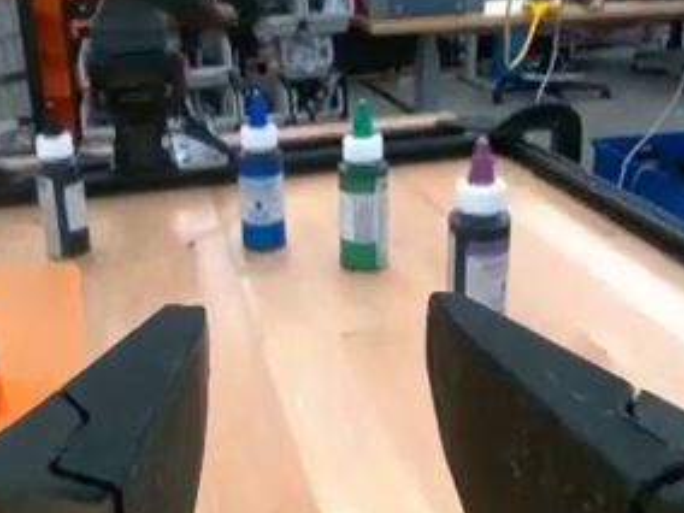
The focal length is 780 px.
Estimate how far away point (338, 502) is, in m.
0.332
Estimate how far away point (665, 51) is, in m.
4.576
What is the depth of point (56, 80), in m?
2.467
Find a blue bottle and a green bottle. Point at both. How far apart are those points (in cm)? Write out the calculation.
Blue bottle: pixel (266, 237), depth: about 59.0 cm
Green bottle: pixel (362, 174), depth: about 52.7 cm
Gap across the image: about 7.9 cm
Depth gap = 59.0 - 52.7 = 6.3 cm
Total distance = sqrt(gap across the image^2 + depth gap^2) = sqrt(7.9^2 + 6.3^2) = 10.1 cm
